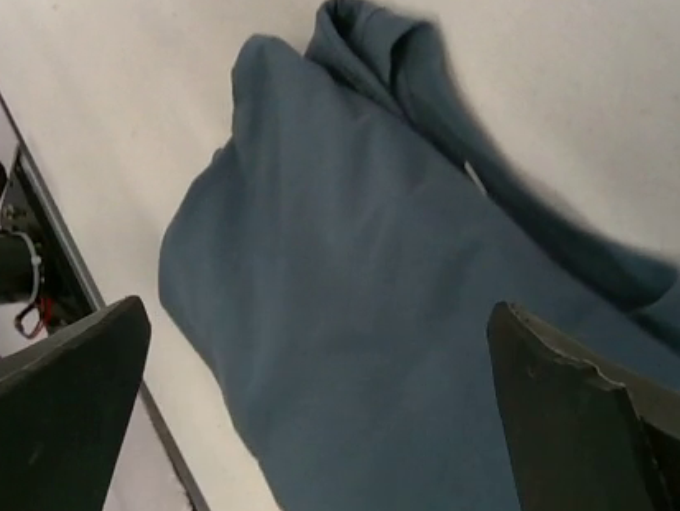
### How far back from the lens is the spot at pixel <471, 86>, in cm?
26.7 centimetres, roughly.

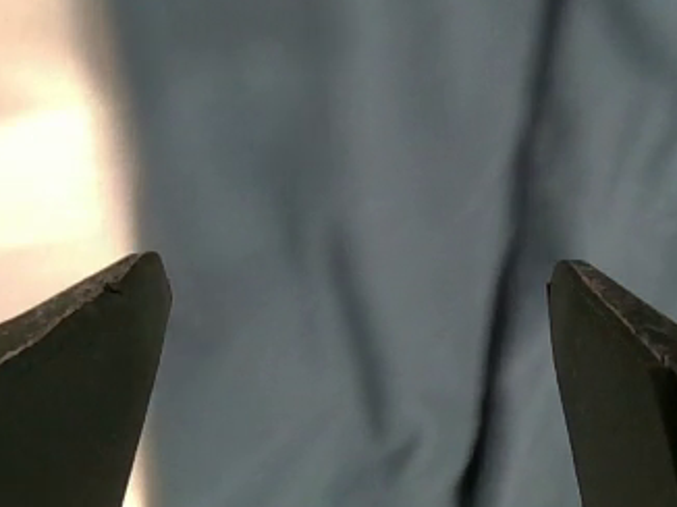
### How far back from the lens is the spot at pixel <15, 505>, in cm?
9.7 centimetres, roughly.

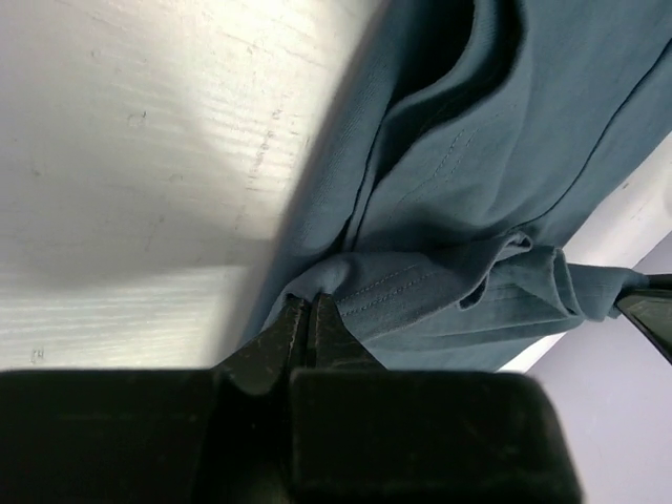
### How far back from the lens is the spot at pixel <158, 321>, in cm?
14.4 centimetres, roughly.

